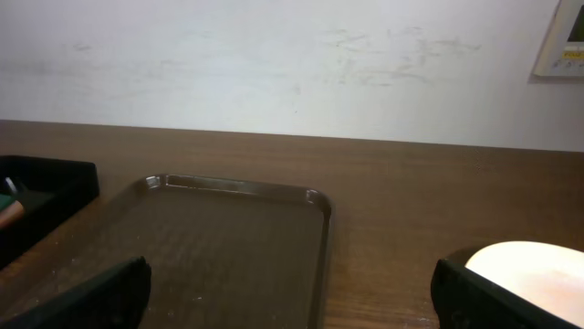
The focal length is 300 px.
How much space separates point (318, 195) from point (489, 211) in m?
0.241

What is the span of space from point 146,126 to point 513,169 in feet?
2.512

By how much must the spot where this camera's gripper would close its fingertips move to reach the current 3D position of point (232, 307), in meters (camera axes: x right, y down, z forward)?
(-0.053, 0.100, 0.180)

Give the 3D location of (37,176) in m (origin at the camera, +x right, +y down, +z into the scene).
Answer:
(-0.391, 0.021, 0.456)

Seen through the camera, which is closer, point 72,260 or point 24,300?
point 24,300

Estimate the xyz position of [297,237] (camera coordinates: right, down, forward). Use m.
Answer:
(0.009, 0.089, 0.360)

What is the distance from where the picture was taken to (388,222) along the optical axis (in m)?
0.386

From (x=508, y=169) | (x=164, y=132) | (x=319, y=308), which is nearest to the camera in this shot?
(x=319, y=308)

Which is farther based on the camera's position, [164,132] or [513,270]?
[164,132]

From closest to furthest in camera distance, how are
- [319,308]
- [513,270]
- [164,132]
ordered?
[319,308] → [513,270] → [164,132]

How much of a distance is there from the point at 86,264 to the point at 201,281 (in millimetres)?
134

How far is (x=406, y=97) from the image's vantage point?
0.596 metres

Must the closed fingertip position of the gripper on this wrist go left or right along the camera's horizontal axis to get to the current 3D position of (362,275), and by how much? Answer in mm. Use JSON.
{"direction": "right", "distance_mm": 77}

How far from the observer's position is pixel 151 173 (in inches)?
19.55

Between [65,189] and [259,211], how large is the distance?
0.853ft

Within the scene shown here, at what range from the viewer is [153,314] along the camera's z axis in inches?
10.59

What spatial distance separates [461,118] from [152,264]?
608 mm

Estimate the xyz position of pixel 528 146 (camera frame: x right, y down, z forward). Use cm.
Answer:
(49.7, -3.5, 60.8)

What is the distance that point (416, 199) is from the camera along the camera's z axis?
43.4cm

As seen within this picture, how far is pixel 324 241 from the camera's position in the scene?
1.149ft

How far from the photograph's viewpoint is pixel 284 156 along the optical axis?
0.558 metres

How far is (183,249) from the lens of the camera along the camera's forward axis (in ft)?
1.120

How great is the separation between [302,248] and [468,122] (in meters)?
0.474

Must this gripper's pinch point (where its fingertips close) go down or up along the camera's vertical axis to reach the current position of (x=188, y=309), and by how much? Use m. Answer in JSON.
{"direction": "down", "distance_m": 0.101}

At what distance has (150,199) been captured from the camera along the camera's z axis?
429 millimetres

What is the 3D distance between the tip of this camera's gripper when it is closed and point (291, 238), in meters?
0.269

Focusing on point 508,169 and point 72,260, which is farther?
point 508,169
